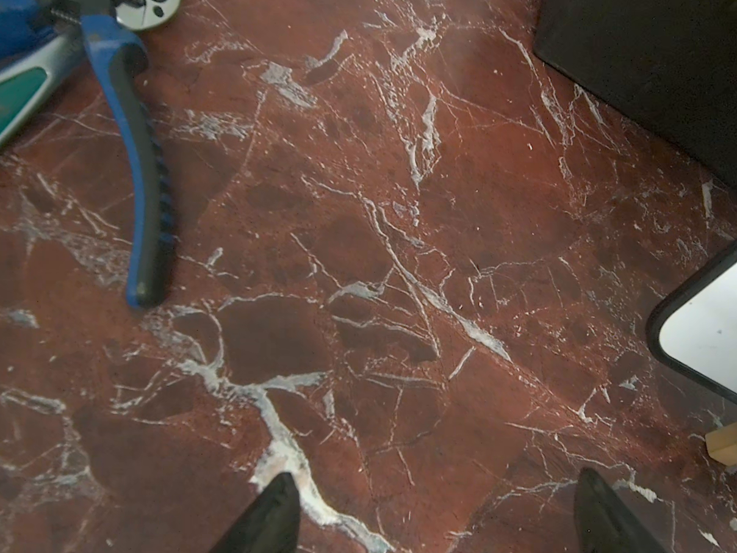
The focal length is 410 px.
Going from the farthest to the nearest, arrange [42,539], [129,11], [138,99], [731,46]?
[731,46]
[129,11]
[138,99]
[42,539]

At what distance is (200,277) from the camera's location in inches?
7.63

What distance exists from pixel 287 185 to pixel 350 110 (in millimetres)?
60

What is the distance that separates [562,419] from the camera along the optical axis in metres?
0.218

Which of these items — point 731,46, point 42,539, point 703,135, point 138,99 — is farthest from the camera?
point 703,135

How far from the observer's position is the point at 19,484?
0.530 feet

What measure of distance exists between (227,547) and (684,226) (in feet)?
1.180

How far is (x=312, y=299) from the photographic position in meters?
0.203

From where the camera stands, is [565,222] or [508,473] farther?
[565,222]

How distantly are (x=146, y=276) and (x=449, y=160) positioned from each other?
0.167m

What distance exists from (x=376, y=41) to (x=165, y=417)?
22.4 cm

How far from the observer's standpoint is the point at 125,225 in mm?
192

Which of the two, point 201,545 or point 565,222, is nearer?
point 201,545

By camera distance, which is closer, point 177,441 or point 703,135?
point 177,441

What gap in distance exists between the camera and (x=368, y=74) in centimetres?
25.0

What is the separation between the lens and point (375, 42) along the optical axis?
10.17 inches

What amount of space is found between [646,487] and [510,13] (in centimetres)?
32.8

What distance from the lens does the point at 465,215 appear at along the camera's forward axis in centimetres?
24.0

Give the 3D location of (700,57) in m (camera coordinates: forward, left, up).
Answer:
(0.241, -0.227, 0.141)

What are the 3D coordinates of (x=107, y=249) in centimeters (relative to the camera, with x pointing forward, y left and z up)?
(18.8, 10.4, 1.1)

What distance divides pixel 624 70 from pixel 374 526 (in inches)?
12.64

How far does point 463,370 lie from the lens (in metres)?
0.211

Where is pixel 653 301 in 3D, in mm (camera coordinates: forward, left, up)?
(261, -201, -17)
